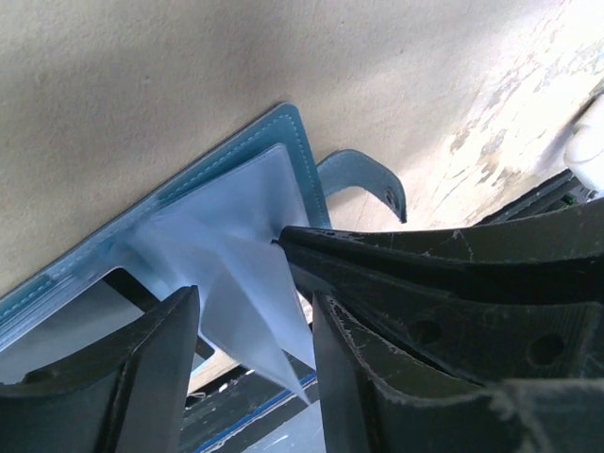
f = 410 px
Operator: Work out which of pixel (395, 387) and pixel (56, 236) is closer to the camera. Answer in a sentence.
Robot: Pixel (395, 387) sits closer.
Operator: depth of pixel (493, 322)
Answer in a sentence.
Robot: The depth is 10.4 centimetres.
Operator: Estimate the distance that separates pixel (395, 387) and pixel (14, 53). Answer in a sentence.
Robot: I'd say 10.7 centimetres.
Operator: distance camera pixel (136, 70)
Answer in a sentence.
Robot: The camera is 10.7 centimetres from pixel (136, 70).
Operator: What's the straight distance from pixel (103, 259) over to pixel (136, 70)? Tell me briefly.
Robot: Looks like 6.3 centimetres.
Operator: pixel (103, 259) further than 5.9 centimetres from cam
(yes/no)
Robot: yes
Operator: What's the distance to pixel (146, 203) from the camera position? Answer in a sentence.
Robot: Its depth is about 13.2 centimetres.
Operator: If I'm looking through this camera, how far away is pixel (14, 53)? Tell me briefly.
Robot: Approximately 8.8 centimetres.
